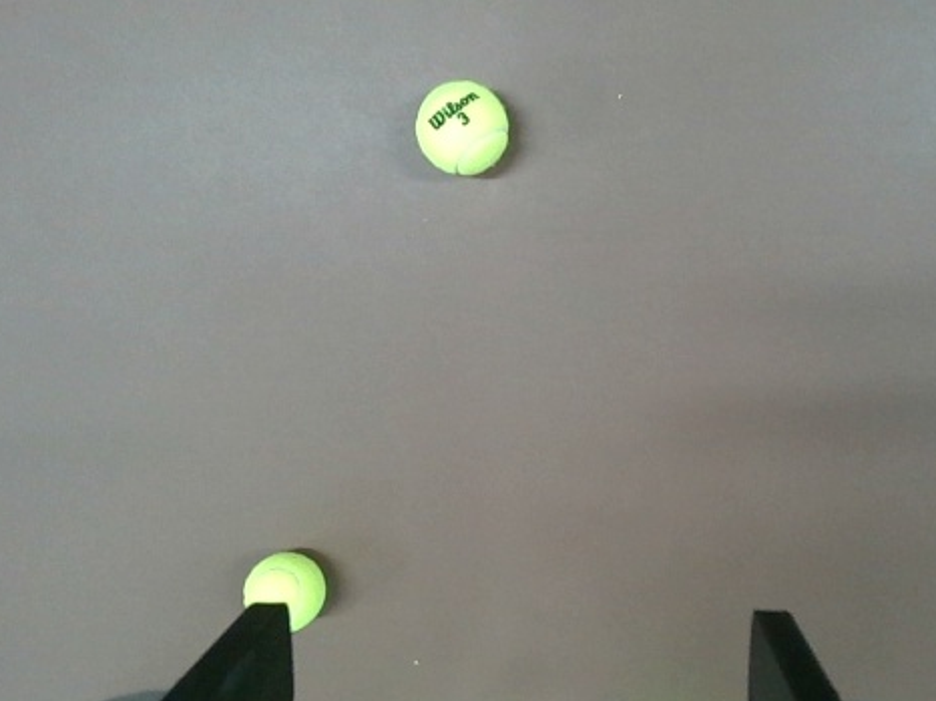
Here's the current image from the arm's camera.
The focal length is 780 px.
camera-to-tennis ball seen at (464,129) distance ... 564 mm
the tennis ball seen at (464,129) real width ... 66 mm
